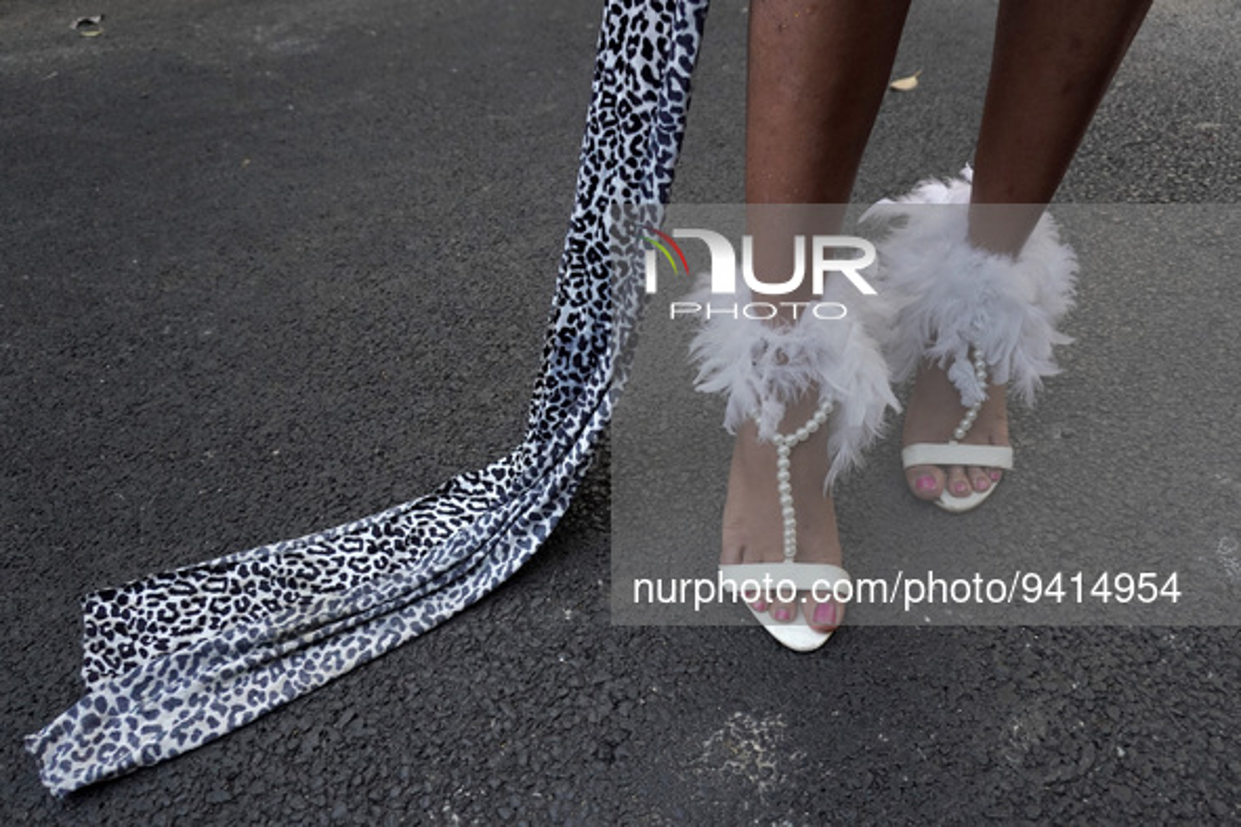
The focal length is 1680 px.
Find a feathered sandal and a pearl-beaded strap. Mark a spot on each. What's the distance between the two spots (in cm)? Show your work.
Feathered sandal: at (767, 393), depth ≈ 110.6 cm
Pearl-beaded strap: at (784, 477), depth ≈ 112.5 cm
Gap across the image ≈ 5.7 cm
Depth gap = 112.5 − 110.6 = 1.9 cm
Straight-line distance = √(gap across the image² + depth gap²) = √(5.7² + 1.9²) = 6.0 cm
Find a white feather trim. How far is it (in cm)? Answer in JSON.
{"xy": [971, 292], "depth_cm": 116.3}
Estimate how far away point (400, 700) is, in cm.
109.0
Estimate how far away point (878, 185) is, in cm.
159.7
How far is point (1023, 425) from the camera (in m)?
1.273
